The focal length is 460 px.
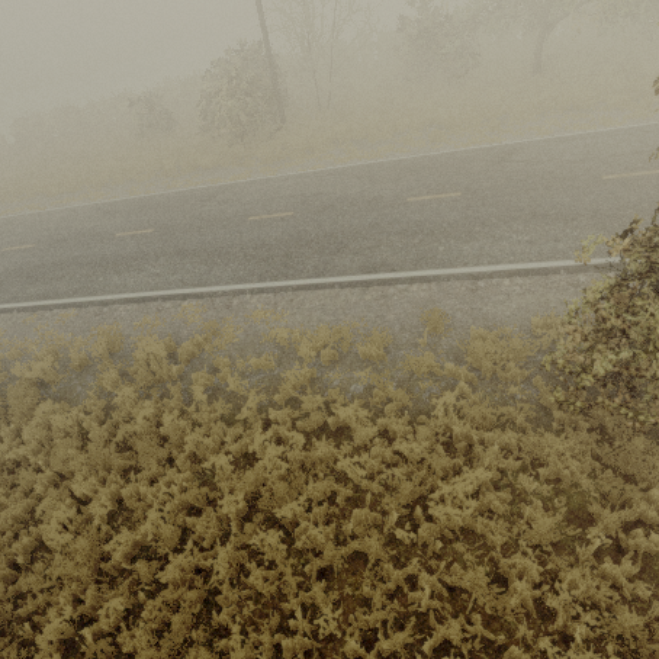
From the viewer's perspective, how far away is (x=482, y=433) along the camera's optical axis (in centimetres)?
754

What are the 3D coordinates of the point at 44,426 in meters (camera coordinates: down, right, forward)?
(2.05, -6.07, 9.41)

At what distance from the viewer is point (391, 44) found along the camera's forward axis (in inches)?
1110

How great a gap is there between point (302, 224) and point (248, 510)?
8.83m

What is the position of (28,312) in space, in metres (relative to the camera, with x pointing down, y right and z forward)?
(-0.50, -9.05, 13.24)

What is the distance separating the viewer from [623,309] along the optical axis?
6132 millimetres

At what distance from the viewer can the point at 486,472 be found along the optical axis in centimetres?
713

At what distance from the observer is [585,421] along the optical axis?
775 centimetres

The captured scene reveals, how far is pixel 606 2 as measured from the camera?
635 inches

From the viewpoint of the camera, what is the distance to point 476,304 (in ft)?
33.6

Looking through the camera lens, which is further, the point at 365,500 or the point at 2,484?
the point at 2,484

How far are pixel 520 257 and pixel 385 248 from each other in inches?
124

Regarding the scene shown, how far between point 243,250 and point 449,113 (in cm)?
1170

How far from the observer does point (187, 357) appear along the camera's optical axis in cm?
1022

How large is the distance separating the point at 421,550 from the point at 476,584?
2.99 ft

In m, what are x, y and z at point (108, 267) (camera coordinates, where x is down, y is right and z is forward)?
(-1.94, -6.99, 14.09)

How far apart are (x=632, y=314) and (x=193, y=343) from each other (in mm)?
8159

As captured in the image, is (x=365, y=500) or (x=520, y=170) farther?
(x=520, y=170)

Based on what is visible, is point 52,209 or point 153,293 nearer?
point 153,293

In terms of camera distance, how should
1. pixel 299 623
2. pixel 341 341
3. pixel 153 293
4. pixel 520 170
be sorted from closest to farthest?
pixel 299 623
pixel 341 341
pixel 153 293
pixel 520 170

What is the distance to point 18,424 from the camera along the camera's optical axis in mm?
9552

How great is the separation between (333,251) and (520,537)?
8.11 meters

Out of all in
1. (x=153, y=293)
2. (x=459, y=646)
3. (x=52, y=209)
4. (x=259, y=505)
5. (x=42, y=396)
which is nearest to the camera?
(x=459, y=646)
